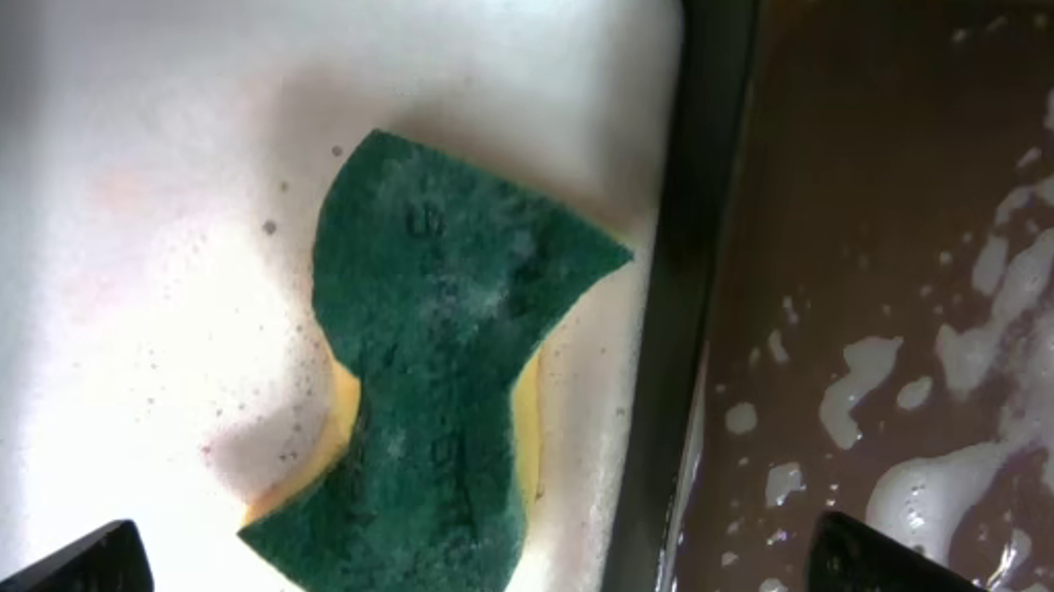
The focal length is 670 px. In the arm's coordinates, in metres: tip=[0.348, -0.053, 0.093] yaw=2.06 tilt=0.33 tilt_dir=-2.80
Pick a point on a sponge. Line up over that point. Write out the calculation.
Sponge: pixel (430, 419)
Spot straight below the gripper: (461, 414)
Error right in the picture: about -0.009 m
Error up in the picture: about -0.001 m
Picture right, in the arm's axes = (cos(yaw), sin(yaw)) = (cos(2.06), sin(2.06)) = (-0.470, 0.883)
Picture up, in the arm's axes = (-sin(yaw), cos(yaw)) = (-0.883, -0.470)
Move = error right * picture right + error up * picture up = -0.009 * (-0.470, 0.883) + (-0.001) * (-0.883, -0.470) = (0.005, -0.007) m
Target = tip + move = (0.348, -0.053) + (0.005, -0.007) = (0.353, -0.060) m
Length of the move = sqrt(0.005^2 + (-0.007)^2) = 0.009 m
Lined up before moving (within 0.02 m)? 0.009 < 0.02, so yes
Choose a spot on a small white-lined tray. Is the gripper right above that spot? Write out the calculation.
Small white-lined tray: pixel (110, 190)
Spot straight below the gripper: (461, 414)
Error right in the picture: about -0.093 m
Error up in the picture: about 0.055 m
Picture right, in the arm's axes = (cos(yaw), sin(yaw)) = (cos(2.06), sin(2.06)) = (-0.470, 0.883)
Picture up, in the arm's axes = (-sin(yaw), cos(yaw)) = (-0.883, -0.470)
Move = error right * picture right + error up * picture up = -0.093 * (-0.470, 0.883) + 0.055 * (-0.883, -0.470) = (-0.005, -0.108) m
Target = tip + move = (0.348, -0.053) + (-0.005, -0.108) = (0.343, -0.161) m
Length of the move = sqrt((-0.005)^2 + (-0.108)^2) = 0.108 m
Lined up (within 0.02 m)? 0.108 >= 0.02, so no
